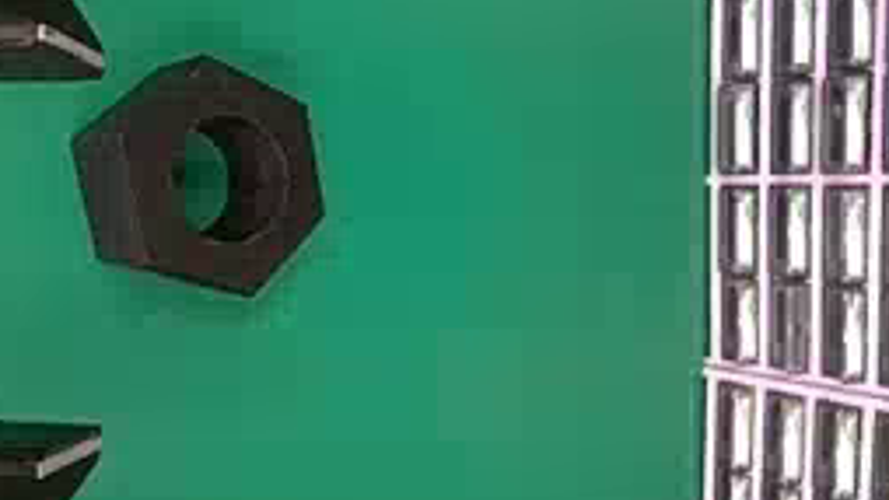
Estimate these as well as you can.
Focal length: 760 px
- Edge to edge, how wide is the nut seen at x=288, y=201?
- 97mm
